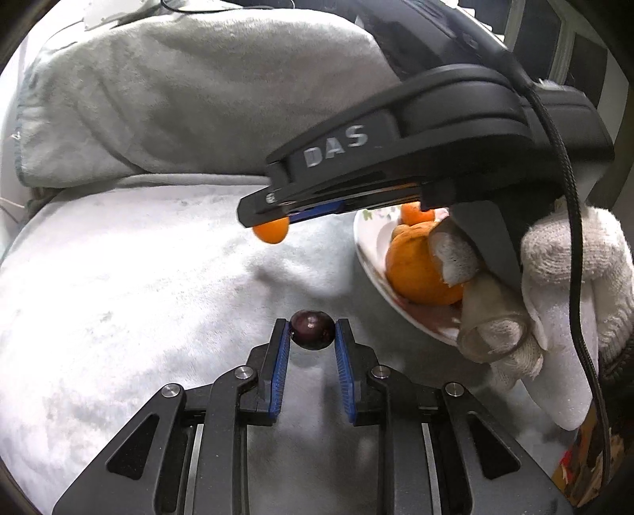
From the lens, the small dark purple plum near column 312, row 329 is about 0.116 m away.
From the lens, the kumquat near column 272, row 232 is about 0.148 m away.
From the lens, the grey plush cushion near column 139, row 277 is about 0.148 m away.
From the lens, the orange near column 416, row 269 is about 0.148 m away.
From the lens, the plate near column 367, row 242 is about 0.190 m away.
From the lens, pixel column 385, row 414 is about 0.061 m away.
